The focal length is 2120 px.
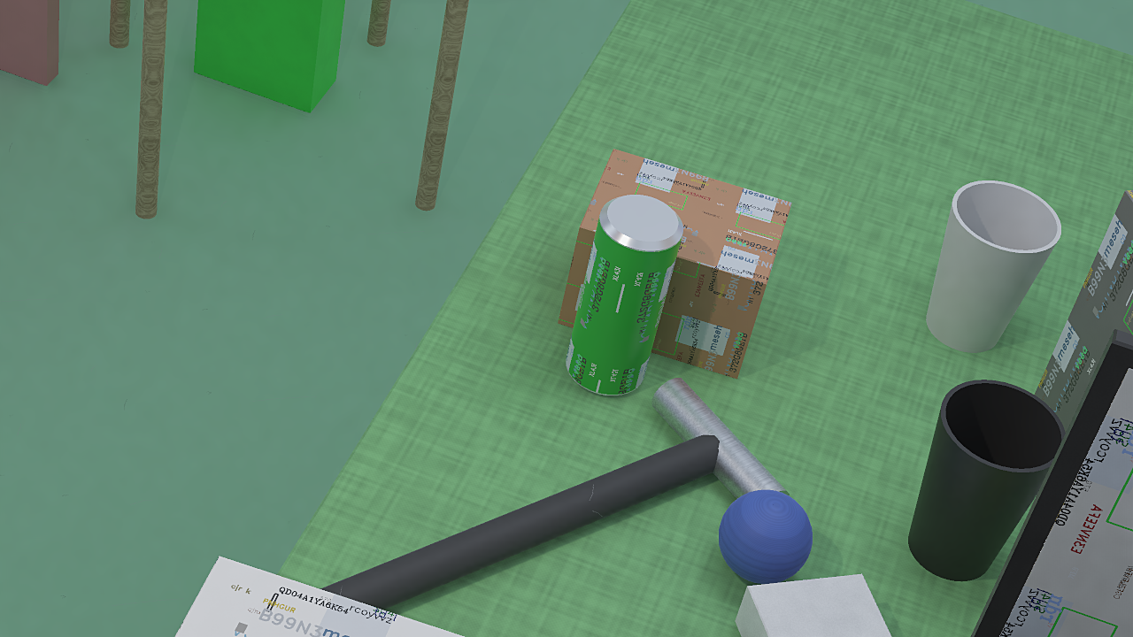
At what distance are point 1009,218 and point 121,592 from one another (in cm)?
124.2

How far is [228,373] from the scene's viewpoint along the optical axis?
262.4 centimetres

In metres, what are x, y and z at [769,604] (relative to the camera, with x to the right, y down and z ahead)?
(0.118, 0.166, 1.233)

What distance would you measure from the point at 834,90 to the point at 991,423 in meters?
0.458

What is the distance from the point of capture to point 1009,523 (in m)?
1.280

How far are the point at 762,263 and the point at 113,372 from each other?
4.577ft

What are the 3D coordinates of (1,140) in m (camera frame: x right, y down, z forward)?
(-0.766, -0.242, 2.877)

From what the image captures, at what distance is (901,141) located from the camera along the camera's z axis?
5.431 ft

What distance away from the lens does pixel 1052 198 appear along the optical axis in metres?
1.634

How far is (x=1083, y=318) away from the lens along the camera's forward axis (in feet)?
4.501

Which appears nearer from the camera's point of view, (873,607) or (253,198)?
(873,607)

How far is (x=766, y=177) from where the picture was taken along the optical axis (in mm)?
1592

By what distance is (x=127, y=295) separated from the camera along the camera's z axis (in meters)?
2.695

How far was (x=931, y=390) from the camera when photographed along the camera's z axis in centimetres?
144.7

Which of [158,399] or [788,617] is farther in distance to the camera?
[158,399]

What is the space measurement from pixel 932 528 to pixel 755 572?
12.0cm

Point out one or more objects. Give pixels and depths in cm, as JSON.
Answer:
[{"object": "cup", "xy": [987, 270], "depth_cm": 142.2}, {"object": "hammer", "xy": [574, 504], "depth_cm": 127.9}]

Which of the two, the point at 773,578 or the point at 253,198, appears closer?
the point at 773,578
